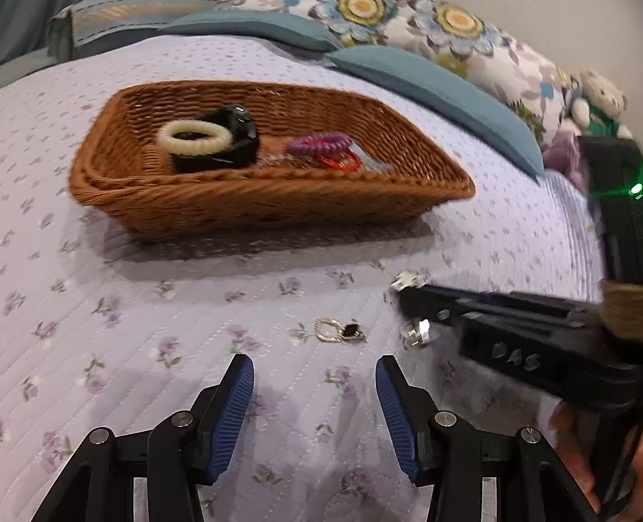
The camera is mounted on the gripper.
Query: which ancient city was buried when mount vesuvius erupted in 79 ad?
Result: pompeii was buried by the eruption, along with nearby herculaneum.
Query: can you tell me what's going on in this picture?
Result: a gripper with blue-padded fingers is reaching toward a small piece of jewellery on a floral quilted bed, with a basket of hair ties behind it and another black robotic gripper on the right.
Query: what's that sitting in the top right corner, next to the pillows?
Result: it's a small cream-coloured teddy bear.
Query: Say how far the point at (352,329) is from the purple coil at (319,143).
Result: around 15.9 cm
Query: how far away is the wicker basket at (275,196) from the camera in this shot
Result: around 14.4 cm
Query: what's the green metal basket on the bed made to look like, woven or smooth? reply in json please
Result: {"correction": "the basket isn't green metal, it's brown wicker", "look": "woven"}
